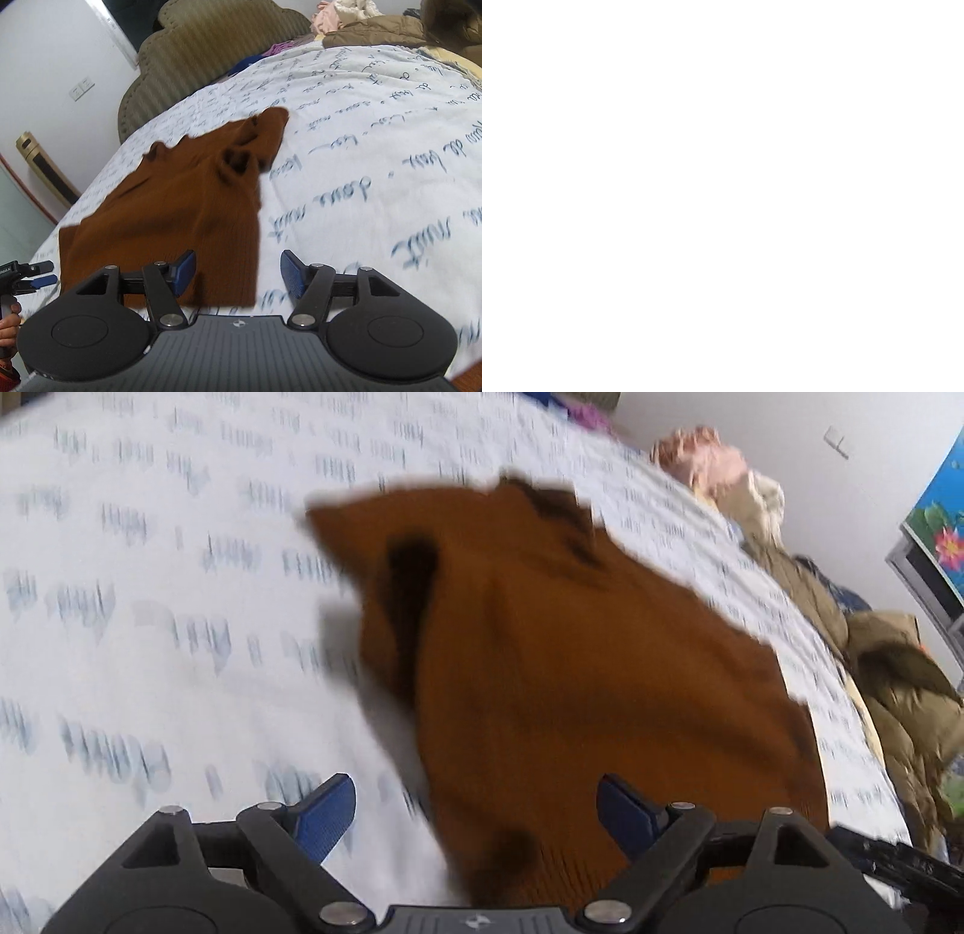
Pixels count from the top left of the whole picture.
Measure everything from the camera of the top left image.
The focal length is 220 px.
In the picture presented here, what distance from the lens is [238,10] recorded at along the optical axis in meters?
1.33

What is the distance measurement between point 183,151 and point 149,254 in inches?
9.26

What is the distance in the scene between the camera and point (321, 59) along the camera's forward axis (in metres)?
0.40

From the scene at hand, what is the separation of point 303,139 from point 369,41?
386 mm

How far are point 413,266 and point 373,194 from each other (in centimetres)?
6.5

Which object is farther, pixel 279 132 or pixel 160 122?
pixel 160 122

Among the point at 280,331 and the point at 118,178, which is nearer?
the point at 280,331

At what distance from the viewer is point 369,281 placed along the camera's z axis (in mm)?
77

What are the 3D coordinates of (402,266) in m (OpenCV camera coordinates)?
(0.094, 0.037, 0.099)

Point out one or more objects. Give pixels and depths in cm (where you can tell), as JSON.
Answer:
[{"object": "olive padded headboard", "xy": [205, 54], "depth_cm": 136.0}, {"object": "olive jacket", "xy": [392, 30]}, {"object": "sweater", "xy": [180, 211], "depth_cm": 21.5}]

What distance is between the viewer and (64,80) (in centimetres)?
97.1

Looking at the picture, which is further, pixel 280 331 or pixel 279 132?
pixel 279 132

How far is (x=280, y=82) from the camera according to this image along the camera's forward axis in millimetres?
441

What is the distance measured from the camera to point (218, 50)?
1392mm

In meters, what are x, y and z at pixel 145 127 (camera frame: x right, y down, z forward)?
(-0.404, -0.322, 0.879)

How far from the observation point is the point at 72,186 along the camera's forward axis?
1076 mm

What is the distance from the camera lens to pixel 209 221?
0.19 m

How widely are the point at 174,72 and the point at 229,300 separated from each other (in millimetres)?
1561
